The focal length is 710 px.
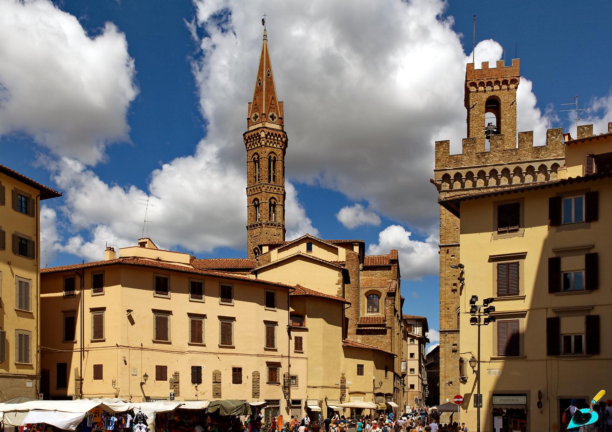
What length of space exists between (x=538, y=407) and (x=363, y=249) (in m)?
38.5

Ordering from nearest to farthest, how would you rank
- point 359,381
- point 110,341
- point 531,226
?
point 531,226 < point 110,341 < point 359,381

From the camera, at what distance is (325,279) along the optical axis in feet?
195

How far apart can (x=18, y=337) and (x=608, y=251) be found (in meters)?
28.5

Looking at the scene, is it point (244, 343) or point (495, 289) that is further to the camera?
point (244, 343)

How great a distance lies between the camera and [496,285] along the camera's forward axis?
3459 cm

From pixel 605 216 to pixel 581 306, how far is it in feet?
13.8

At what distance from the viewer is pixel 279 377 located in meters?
49.1

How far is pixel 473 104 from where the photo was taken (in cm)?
5644

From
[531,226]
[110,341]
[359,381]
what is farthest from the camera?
[359,381]

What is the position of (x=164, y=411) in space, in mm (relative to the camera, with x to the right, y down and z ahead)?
(-6271, 8689, 31594)

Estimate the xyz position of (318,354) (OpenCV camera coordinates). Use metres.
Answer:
(0.90, 10.15, 51.97)

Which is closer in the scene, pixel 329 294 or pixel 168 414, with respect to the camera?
pixel 168 414

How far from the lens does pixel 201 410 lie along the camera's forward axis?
35.7 metres

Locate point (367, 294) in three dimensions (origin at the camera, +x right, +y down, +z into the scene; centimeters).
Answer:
(596, 756, 6894)

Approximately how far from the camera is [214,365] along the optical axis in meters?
45.0

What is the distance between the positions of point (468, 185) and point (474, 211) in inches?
681

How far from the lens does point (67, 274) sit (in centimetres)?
4294

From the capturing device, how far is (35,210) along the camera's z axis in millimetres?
38688

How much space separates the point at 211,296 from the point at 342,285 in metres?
16.0

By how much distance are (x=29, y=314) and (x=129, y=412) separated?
9650mm

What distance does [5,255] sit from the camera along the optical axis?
35.3 metres

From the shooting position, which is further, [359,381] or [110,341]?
[359,381]
